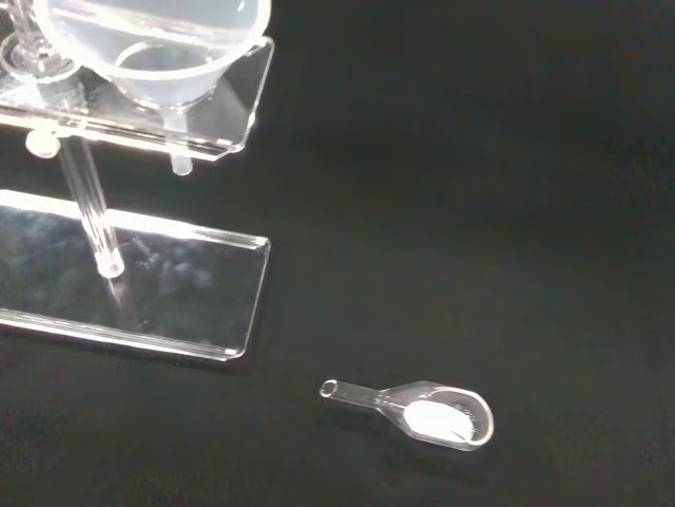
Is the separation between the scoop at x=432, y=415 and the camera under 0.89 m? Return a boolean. true
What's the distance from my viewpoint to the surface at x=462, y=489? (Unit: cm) It's 38.6 cm away.
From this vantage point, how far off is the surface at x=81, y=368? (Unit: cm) 40.0 cm or so.
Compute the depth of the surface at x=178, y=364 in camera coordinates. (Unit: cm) The surface at x=178, y=364 sits about 40.8 cm away.
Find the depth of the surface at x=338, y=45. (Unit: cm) Depth: 60.7 cm.
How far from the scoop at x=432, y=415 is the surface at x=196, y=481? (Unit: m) That's roughly 0.146 m.
